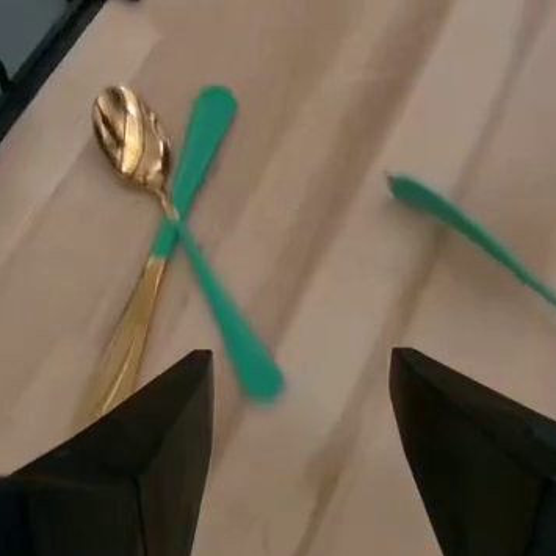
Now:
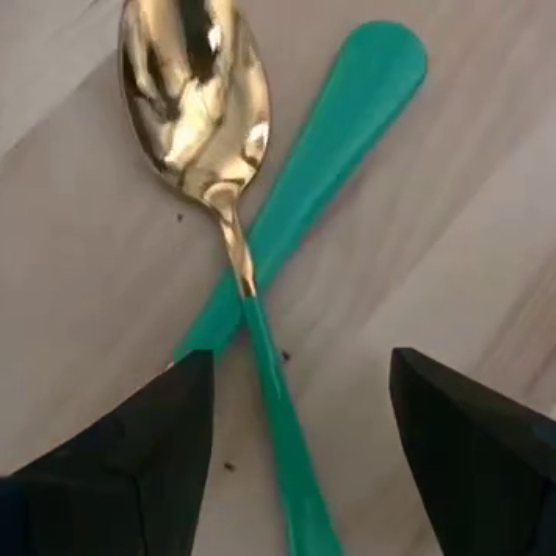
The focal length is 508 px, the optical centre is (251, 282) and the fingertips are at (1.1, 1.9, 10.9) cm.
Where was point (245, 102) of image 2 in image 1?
[152, 133]
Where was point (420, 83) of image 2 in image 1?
[236, 111]
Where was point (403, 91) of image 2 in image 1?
[229, 118]
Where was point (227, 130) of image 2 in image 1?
[148, 148]
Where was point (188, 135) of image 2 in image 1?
[130, 155]
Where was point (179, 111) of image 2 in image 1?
[123, 141]
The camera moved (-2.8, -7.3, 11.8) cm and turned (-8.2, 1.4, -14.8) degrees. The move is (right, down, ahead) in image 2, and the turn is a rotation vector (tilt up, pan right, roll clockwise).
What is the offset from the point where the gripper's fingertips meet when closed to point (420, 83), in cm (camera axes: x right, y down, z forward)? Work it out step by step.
Match in image 1: (236, 111)
Lens distortion: small
Without the rotation = (236, 111) rotated by (8.2, -1.4, 14.8) degrees = (279, 27)
Disparity in x = 279 − 420 = -141 px
Pixels from centre = 279 − 251 = 28 px
Depth = (focal length × move right − pixels from centre × move ahead) / disparity = (508 × (-2.8) − 28 × 11.8) / (-141) = (-1422.4 − 330.4) / (-141) = -1752.8 / (-141) = 12.4 cm
Right of the camera = (x − centre x) × depth / focal length = (420 − 251) × 12.4 / 508 = 4.1 cm
Down from the camera = (y − centre y) × depth / focal length = (83 − 282) × 12.4 / 508 = -4.9 cm
Offset = (right, down, depth) − fingertips = (4.1, -4.9, 12.4) − (1.1, 1.9, 10.9) = (3.0, -6.8, 1.5) cm
Between the fingers? no
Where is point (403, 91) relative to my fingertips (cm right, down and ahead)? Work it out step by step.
Match in image 1: (229, 118)
Lens distortion: small
Without the rotation = (229, 118) rotated by (8.2, -1.4, 14.8) degrees = (270, 32)
Disparity in x = 270 − 403 = -133 px
Pixels from centre = 270 − 251 = 19 px
Depth = (focal length × move right − pixels from centre × move ahead) / disparity = (508 × (-2.8) − 19 × 11.8) / (-133) = (-1422.4 − 224.2) / (-133) = -1646.6 / (-133) = 12.4 cm
Right of the camera = (x − centre x) × depth / focal length = (403 − 251) × 12.4 / 508 = 3.7 cm
Down from the camera = (y − centre y) × depth / focal length = (91 − 282) × 12.4 / 508 = -4.7 cm
Offset = (right, down, depth) − fingertips = (3.7, -4.7, 12.4) − (1.1, 1.9, 10.9) = (2.6, -6.6, 1.5) cm
Between the fingers? no
